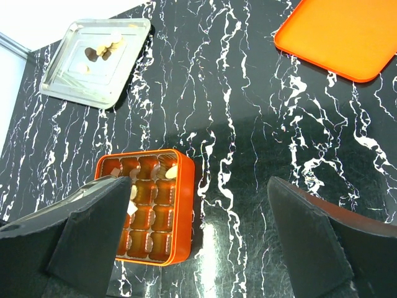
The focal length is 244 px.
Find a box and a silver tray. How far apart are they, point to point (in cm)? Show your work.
Box: pixel (187, 204), depth ≈ 41.0 cm
Silver tray: pixel (69, 84), depth ≈ 68.7 cm
Gap across the image ≈ 45.2 cm
Depth gap = 68.7 - 41.0 = 27.7 cm
Straight-line distance = √(gap across the image² + depth gap²) = √(45.2² + 27.7²) = 53.0 cm
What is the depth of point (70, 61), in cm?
71.8
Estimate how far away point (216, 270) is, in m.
0.38
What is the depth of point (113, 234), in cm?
12.1
